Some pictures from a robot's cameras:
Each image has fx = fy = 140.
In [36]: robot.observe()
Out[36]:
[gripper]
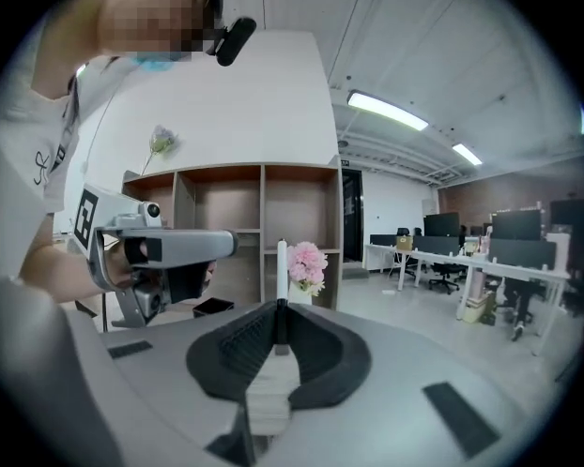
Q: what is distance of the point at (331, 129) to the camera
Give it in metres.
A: 0.59 m.
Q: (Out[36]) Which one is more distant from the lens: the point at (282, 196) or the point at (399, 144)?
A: The point at (399, 144).
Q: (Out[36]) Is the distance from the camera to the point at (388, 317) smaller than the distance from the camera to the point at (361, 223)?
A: Yes.
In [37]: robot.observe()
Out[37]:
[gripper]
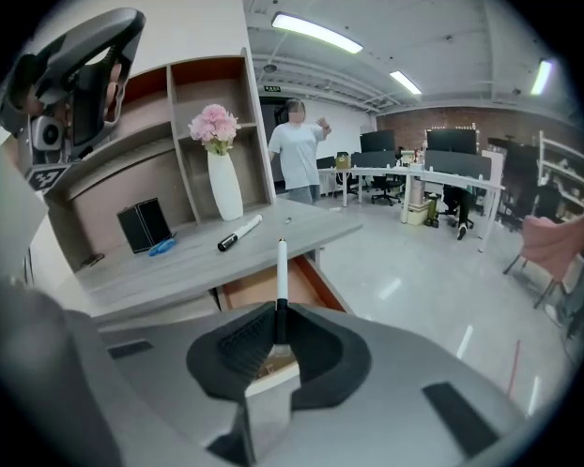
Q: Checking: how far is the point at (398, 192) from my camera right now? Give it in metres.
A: 3.12 m.
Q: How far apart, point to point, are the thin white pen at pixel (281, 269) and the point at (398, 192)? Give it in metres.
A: 4.19 m.
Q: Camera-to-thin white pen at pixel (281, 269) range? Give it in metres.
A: 0.12 m.
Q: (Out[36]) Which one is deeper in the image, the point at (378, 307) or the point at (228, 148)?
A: The point at (378, 307).
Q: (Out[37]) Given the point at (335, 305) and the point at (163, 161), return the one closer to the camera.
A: The point at (335, 305).
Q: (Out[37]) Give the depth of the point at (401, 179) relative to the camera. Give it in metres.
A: 2.63 m.
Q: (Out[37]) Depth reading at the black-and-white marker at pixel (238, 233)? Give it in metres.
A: 0.26 m.
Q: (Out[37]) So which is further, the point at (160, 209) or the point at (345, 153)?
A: The point at (345, 153).
